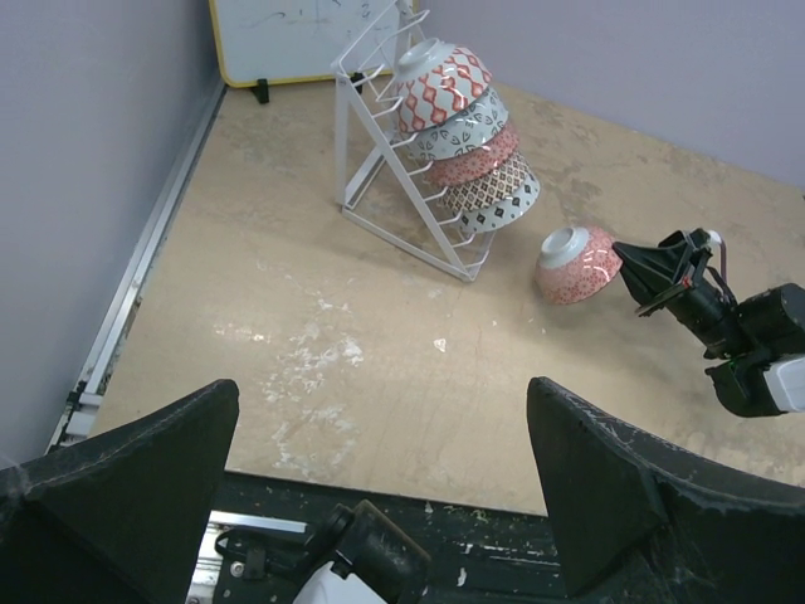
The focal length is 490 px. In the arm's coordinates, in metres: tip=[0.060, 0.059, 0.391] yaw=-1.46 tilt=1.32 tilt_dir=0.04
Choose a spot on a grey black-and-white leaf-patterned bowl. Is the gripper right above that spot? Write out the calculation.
Grey black-and-white leaf-patterned bowl: pixel (476, 125)
Where the gripper would land: (289, 507)
Offset right in the image ≈ 0.135 m
Offset up in the image ≈ 0.351 m
Image right, in the arm's axes = (cos(yaw), sin(yaw)) = (cos(-1.46), sin(-1.46)) = (0.111, -0.994)
Image up, in the arm's axes = (-sin(yaw), cos(yaw)) = (0.994, 0.111)
Move = offset right × image right + offset up × image up = 0.135 × (0.111, -0.994) + 0.351 × (0.994, 0.111) = (0.364, -0.095) m
Target = tip + move = (0.060, 0.059) + (0.364, -0.095) = (0.424, -0.036) m
Length of the move = √(0.364² + (-0.095)²) = 0.376 m
Lined up (within 0.02 m)? 0.376 ≥ 0.02, so no
